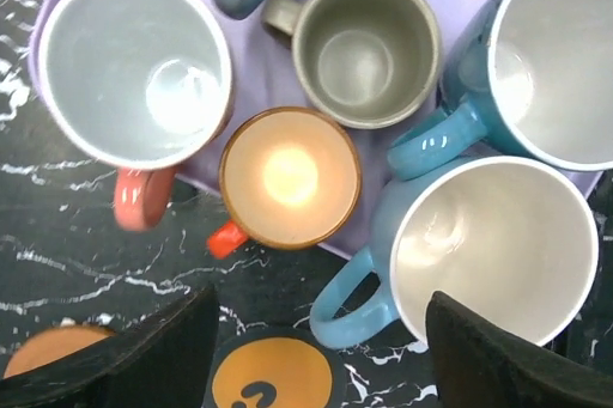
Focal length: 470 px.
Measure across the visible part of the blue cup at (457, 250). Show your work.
Actual size ≈ 9.9 cm
Opposite edges: (357, 252), (598, 248)
Size in the image = sqrt((598 - 357)^2 + (252 - 248)^2) = 241 px
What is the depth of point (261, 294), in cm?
28.4
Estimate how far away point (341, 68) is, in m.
0.250
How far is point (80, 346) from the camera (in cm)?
27.4
